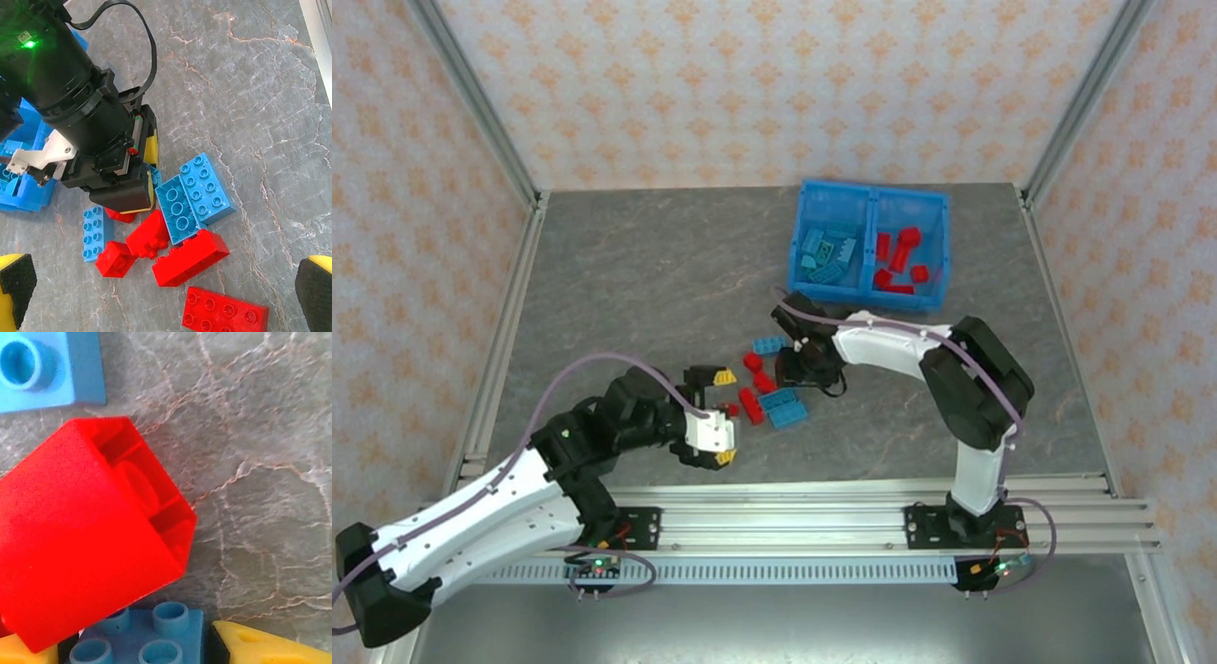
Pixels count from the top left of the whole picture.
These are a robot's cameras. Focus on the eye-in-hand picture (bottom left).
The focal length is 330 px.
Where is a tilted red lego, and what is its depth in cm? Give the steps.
Pixel: (72, 565)
Edges: (22, 462), (124, 606)
Size in the image = sqrt((124 - 22)^2 + (606 - 462)^2) = 176 px
True size ≈ 3.2 cm
Distance from the camera = focal length * true size / size in the image = 330 * 3.2 / 176 = 6.0 cm
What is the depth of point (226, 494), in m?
0.081
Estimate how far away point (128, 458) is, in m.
0.066
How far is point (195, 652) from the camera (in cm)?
7.4
